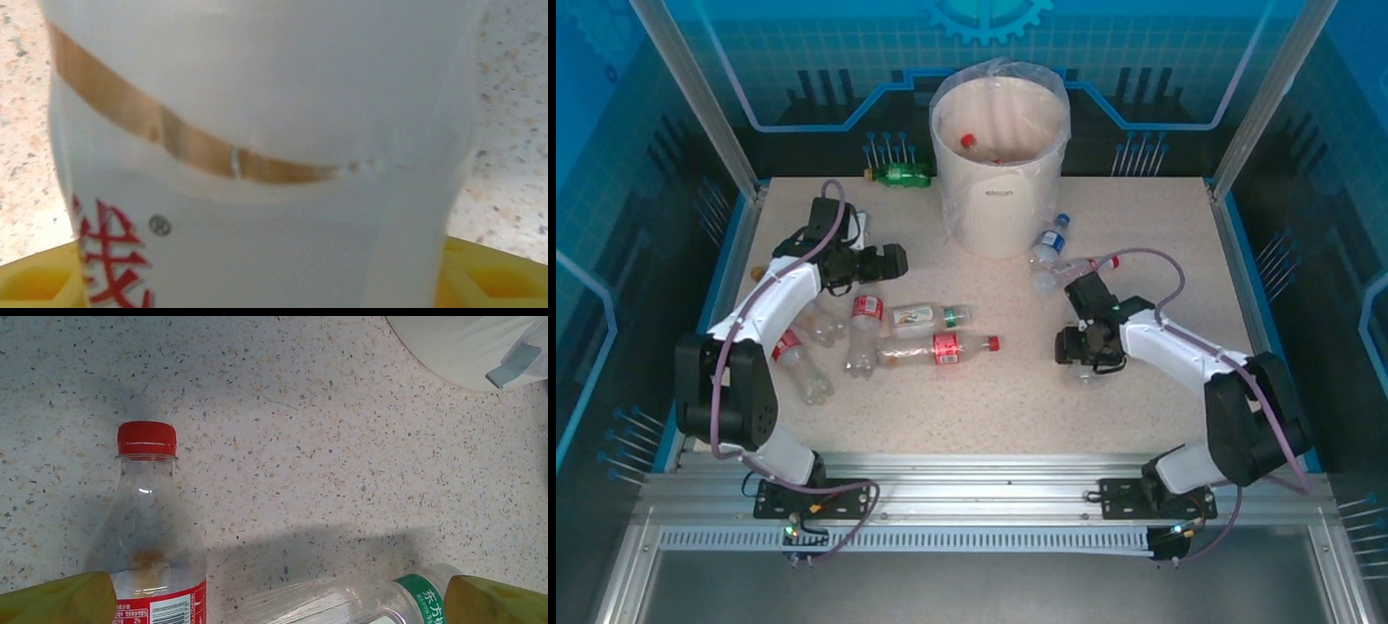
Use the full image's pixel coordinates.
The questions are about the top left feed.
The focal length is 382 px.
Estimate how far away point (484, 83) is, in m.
0.117
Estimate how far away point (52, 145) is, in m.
0.131
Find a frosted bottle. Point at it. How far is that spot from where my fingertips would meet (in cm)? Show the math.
Where the fingertips would meet: pixel (266, 248), depth ~ 9.3 cm
Frosted bottle: pixel (260, 94), depth ~ 11.6 cm
Ahead = object depth - fingertip depth = 11.6 - 9.3 = 2.3 cm
Right of the fingertips ~ -0.2 cm
Down from the fingertips ~ -3.9 cm
Straight-line distance = sqrt(ahead**2 + right**2 + down**2) = sqrt(2.3**2 + (-0.2)**2 + (-3.9)**2) = 4.5 cm
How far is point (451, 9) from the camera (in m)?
0.111
